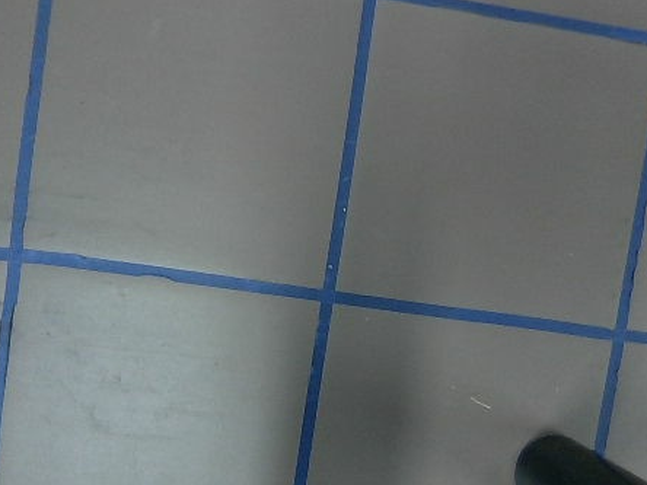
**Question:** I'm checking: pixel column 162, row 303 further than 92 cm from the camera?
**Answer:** No.

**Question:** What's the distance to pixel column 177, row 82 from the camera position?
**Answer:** 51.4 cm, roughly.

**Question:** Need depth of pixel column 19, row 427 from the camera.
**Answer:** 50.4 cm.

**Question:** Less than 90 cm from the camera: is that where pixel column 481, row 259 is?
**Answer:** Yes.

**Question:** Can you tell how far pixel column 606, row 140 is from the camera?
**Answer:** Pixel column 606, row 140 sits about 55.4 cm away.

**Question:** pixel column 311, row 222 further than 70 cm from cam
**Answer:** No.

